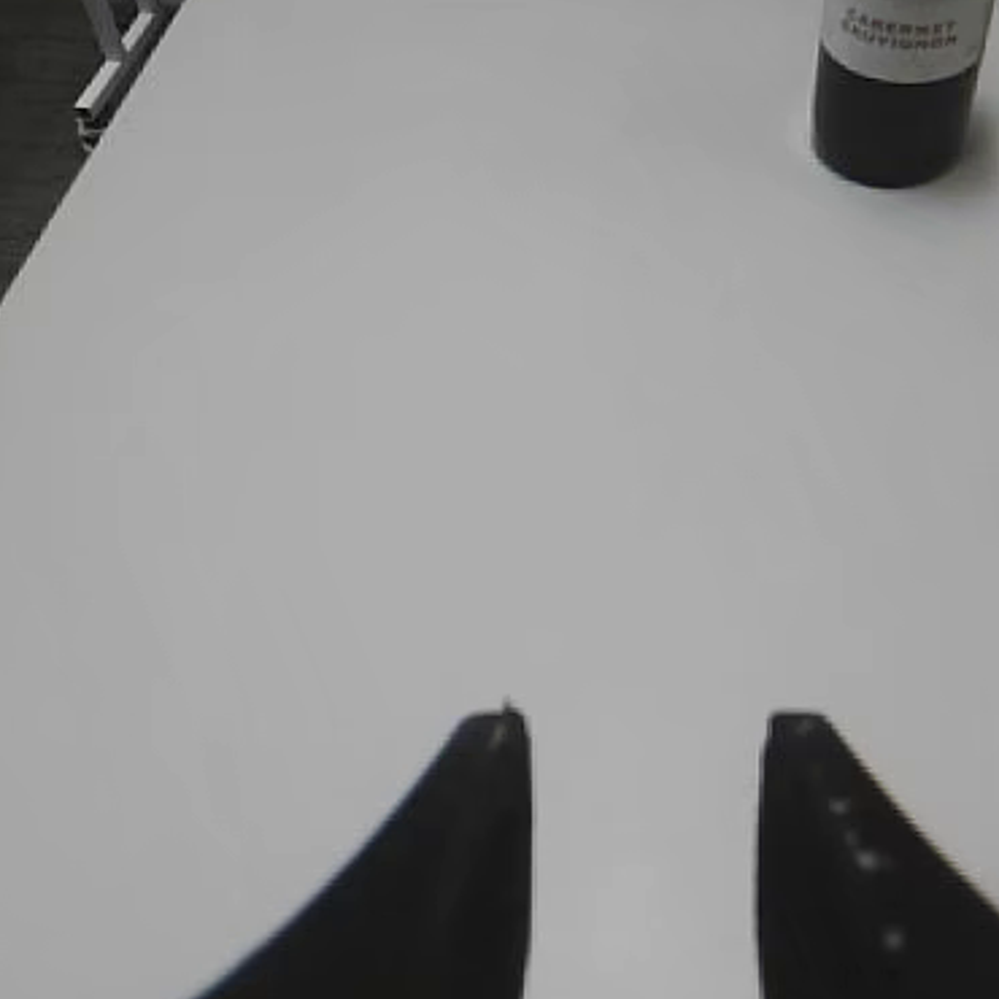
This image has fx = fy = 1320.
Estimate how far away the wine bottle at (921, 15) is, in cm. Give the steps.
True span ≈ 5.7 cm
Endpoints: (824, 2), (987, 25)
Span in the image = √((987 - 824)² + (25 - 2)²) = 165 px
Distance from the camera = focal length × true span / span in the image = 1320 × 5.7 / 165 = 45.6 cm
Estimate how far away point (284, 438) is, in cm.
45.5
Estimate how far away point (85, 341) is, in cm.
49.2
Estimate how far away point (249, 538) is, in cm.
42.7
